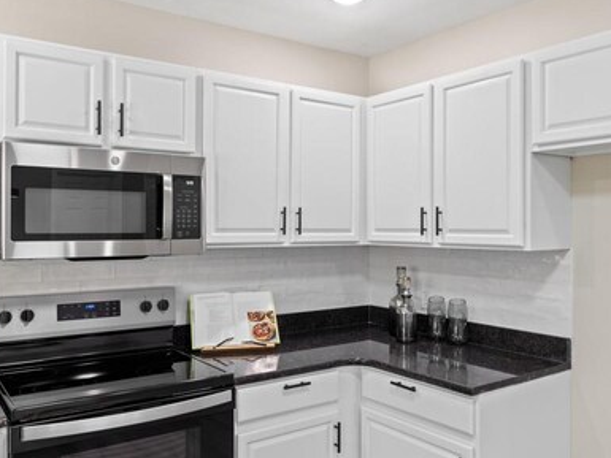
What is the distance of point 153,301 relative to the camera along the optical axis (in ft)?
8.68

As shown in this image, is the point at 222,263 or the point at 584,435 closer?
the point at 584,435

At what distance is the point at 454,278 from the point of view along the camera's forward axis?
3.00m

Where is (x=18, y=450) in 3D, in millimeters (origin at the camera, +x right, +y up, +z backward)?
(-895, -692, -1757)

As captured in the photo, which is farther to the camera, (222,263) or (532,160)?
(222,263)

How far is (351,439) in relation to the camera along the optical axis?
260 cm

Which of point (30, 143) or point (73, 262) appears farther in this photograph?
point (73, 262)

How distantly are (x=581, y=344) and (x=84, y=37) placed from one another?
2.54 metres

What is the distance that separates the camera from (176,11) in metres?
2.74

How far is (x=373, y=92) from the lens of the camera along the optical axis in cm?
349

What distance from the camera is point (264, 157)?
269 cm

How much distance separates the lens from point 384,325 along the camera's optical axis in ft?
11.1

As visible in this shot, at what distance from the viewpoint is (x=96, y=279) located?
8.29 ft

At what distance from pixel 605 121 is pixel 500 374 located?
103cm

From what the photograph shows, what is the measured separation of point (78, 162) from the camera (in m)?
2.13

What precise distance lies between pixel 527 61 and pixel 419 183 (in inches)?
27.9

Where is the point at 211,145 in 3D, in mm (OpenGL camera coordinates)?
(-418, 374, -2539)

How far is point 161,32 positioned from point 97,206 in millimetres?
1021

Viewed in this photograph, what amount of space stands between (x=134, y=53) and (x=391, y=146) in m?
1.32

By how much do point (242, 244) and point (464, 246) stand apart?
1000 millimetres

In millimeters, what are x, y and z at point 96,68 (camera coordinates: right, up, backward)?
(-825, 630, -2227)
